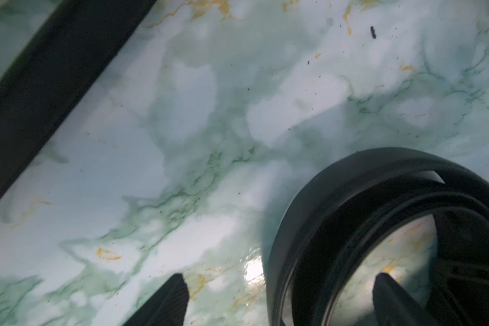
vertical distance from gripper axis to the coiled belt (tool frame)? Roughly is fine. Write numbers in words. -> Nineteen millimetres up
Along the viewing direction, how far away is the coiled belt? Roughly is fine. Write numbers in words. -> One hundred four millimetres
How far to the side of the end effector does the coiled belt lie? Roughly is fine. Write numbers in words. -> Twenty-one millimetres to the right
